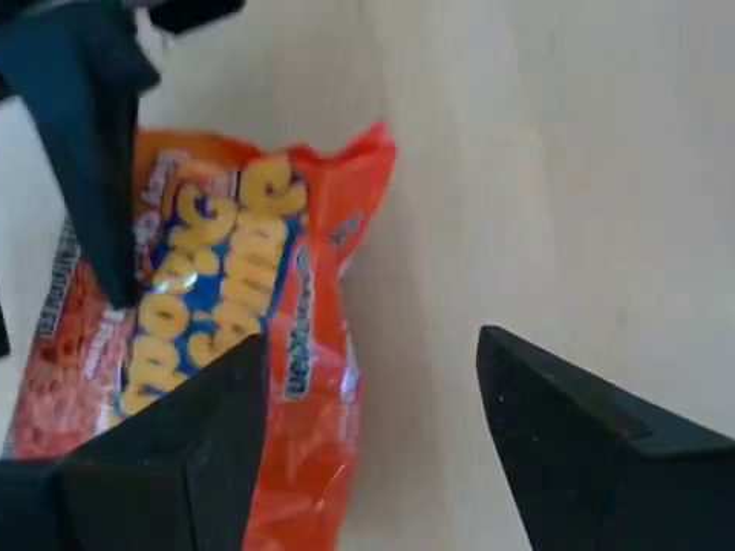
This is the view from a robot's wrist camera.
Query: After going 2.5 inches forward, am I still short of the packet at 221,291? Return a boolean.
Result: False
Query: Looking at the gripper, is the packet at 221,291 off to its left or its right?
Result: Left.
